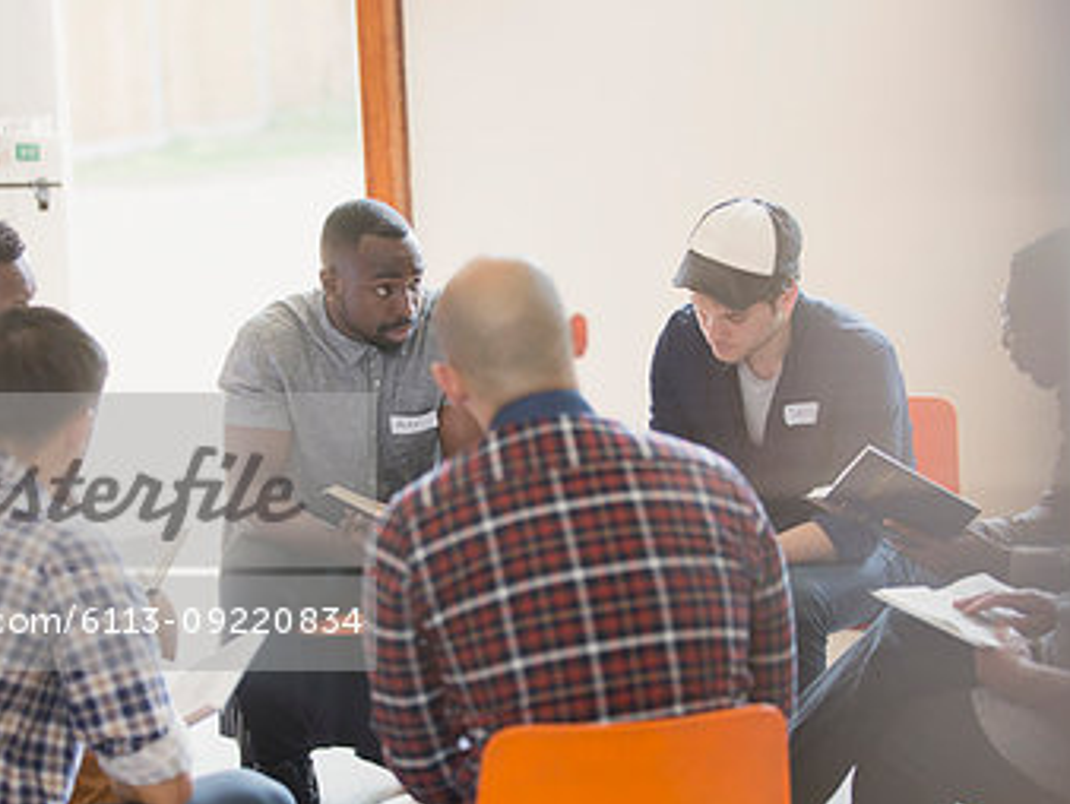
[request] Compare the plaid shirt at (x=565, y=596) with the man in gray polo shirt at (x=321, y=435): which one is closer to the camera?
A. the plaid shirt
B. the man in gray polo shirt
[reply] A.
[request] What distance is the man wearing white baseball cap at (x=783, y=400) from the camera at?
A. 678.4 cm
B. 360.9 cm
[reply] B.
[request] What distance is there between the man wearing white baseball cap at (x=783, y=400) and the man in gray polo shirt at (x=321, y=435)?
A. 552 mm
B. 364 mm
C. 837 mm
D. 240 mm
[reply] C.
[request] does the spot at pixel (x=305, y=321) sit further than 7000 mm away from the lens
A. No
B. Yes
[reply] A.
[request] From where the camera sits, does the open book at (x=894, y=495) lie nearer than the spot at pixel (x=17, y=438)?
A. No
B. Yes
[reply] A.
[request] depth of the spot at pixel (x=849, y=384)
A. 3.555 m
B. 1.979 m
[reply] A.
